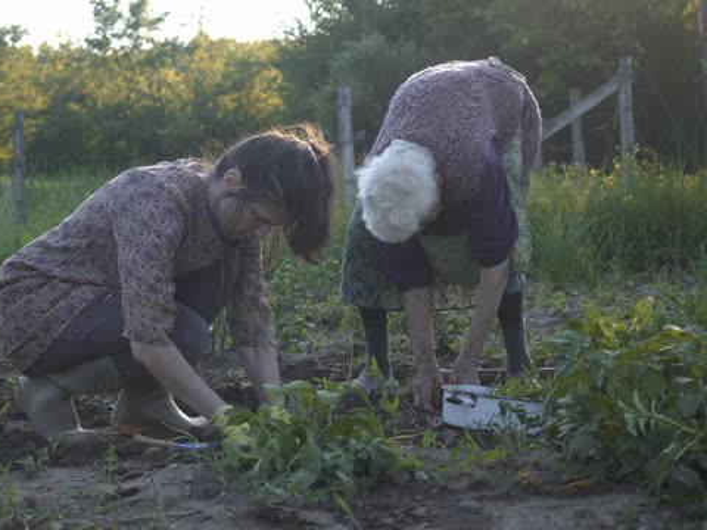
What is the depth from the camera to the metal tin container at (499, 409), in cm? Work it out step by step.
Edges: (442, 406), (543, 412)
Actual size across the view ≈ 30.4 cm
Size in pixels = √((543 − 442)² + (412 − 406)²) = 101 px
Focal length ≈ 1170 px
Depth = focal length × actual size / size in pixels = 1170 × 30.4 / 101 = 352.2 cm
